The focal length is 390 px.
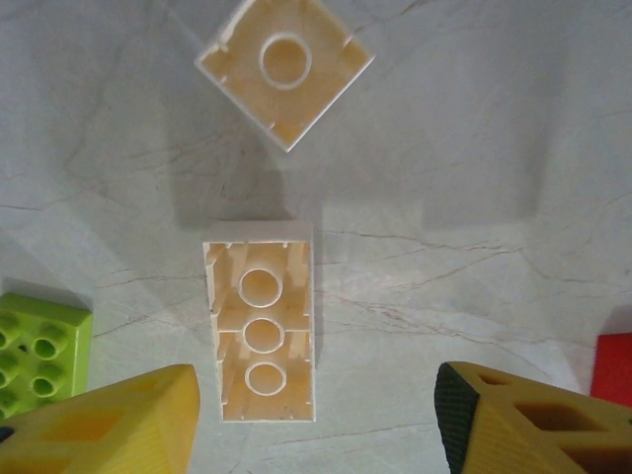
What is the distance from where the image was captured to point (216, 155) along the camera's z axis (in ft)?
0.404

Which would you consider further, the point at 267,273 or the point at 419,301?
the point at 419,301

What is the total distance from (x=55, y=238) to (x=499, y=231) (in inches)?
5.95

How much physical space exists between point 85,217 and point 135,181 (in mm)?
22

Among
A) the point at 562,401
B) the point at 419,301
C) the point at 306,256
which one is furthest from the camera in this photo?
the point at 419,301

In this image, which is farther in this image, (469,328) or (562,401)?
(469,328)

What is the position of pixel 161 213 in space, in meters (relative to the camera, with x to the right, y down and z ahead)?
(-0.050, -0.008, 0.129)

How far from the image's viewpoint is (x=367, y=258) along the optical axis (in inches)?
5.26

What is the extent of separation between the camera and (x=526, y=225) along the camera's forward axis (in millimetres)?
130

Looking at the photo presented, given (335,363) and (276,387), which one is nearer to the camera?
(276,387)

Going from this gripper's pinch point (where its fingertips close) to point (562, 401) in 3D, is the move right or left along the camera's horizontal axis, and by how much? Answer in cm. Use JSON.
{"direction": "right", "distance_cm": 4.4}

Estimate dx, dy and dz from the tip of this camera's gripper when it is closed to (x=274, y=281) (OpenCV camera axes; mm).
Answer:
(-12, -22, 21)

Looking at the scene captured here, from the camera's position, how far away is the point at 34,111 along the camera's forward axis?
11.9 centimetres

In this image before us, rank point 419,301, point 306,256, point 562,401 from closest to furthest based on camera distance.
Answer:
point 562,401 → point 306,256 → point 419,301

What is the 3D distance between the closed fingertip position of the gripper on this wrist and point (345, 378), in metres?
0.060

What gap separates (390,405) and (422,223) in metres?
0.075

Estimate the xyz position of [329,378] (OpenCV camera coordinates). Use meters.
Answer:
(0.007, 0.054, 0.149)

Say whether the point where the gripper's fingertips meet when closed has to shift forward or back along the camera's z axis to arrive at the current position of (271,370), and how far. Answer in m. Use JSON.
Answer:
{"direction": "forward", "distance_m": 0.032}

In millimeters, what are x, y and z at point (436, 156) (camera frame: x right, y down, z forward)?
(40, -26, 123)

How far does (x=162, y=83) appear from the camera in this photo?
0.117m

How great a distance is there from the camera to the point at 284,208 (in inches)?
5.06

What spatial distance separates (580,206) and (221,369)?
12.9 cm

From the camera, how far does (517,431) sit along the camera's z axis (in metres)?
0.060

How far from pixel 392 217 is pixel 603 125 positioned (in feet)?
0.233

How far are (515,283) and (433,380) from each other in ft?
0.158

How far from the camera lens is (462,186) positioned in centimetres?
12.6

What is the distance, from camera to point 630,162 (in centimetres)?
12.3
